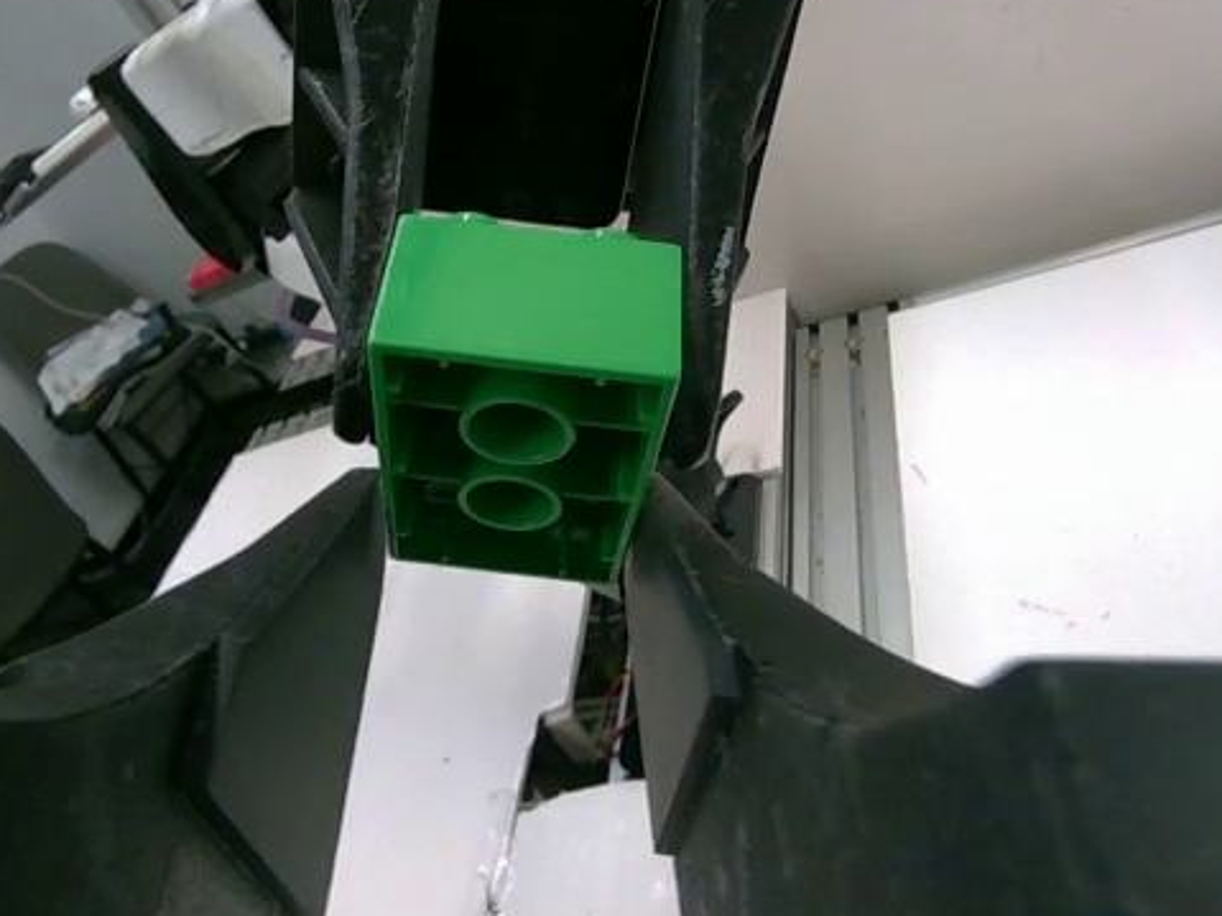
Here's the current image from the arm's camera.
width of the green lego at x=526, y=343	0.034 metres
the green lego at x=526, y=343 distance from lens	0.111 metres
